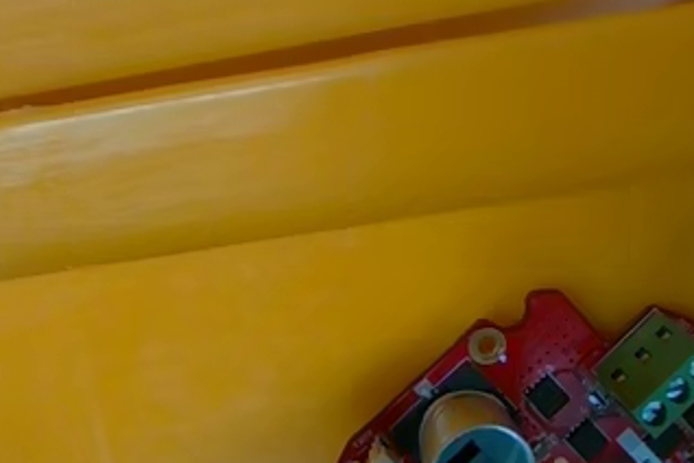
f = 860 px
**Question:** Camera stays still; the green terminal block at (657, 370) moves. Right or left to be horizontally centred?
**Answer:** Left

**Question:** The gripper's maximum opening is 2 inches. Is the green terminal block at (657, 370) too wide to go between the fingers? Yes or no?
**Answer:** No

